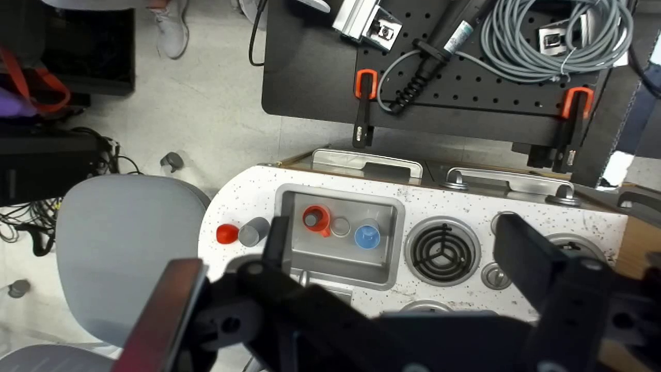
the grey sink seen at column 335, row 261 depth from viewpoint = 0.797 metres
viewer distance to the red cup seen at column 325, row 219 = 0.747 metres
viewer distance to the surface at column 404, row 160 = 0.823 metres
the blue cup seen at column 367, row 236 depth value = 0.710 metres
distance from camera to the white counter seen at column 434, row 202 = 0.680 metres
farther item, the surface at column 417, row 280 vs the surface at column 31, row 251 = The surface at column 31, row 251
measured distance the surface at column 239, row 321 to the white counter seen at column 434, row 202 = 0.604 metres
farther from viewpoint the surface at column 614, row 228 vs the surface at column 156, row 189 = The surface at column 156, row 189
